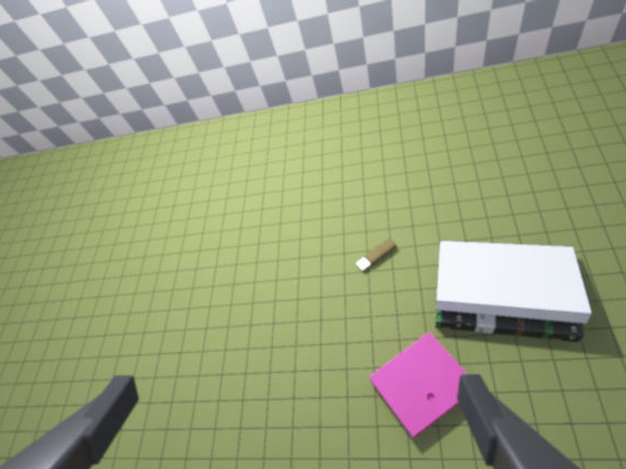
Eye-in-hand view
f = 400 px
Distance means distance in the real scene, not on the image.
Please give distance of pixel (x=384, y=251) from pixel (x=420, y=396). 16.8 cm
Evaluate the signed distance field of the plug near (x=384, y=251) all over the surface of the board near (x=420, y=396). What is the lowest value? 10.4 cm
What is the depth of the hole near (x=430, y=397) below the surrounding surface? 0.4 cm
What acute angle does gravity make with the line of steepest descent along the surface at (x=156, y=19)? 0°
